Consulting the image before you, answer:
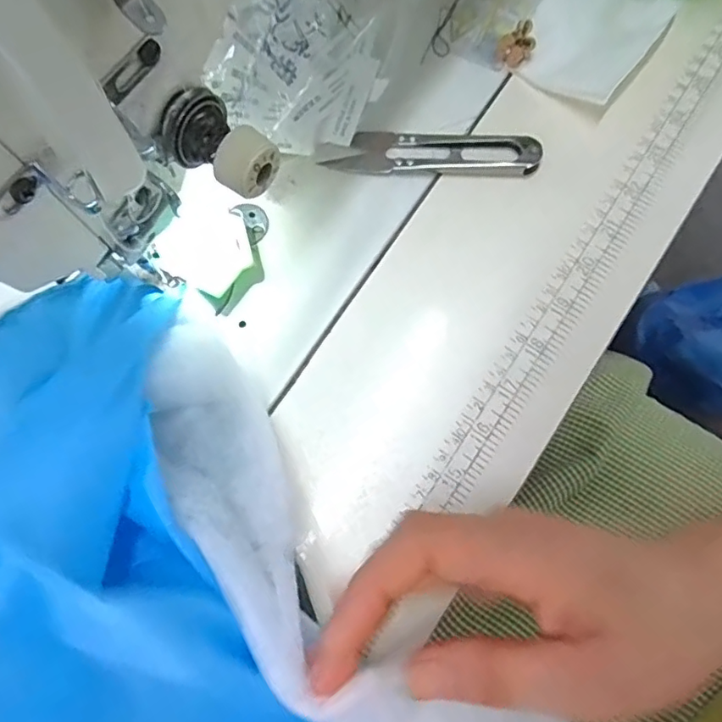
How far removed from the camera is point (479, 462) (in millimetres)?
267

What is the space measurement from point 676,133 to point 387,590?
286mm

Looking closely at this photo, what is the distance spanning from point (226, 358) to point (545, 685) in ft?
0.643

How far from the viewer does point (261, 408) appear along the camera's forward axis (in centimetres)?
27.2

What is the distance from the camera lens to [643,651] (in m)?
0.179

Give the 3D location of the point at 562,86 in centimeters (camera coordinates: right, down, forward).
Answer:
(11.2, -15.3, 30.7)

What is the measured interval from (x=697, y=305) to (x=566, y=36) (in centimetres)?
59.2

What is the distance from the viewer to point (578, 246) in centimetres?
29.0

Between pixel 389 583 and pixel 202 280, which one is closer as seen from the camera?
pixel 389 583

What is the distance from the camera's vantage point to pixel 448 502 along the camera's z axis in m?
0.263

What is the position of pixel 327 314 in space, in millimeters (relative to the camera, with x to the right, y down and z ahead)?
(-18, -24, 290)

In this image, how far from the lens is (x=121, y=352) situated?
0.895 feet

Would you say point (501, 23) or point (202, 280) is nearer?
point (202, 280)

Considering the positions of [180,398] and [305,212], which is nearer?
[180,398]

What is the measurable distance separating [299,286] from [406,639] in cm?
18.1

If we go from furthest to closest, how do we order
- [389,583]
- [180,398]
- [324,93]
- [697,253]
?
1. [697,253]
2. [324,93]
3. [180,398]
4. [389,583]

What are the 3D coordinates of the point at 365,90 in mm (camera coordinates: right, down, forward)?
(3, -150, 304)

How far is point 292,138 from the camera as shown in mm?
299

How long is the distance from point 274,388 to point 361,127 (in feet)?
0.497

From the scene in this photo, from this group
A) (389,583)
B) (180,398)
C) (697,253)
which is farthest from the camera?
(697,253)

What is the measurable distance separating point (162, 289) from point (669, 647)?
0.266 meters

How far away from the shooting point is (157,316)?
0.283m

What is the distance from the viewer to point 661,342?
29.98 inches
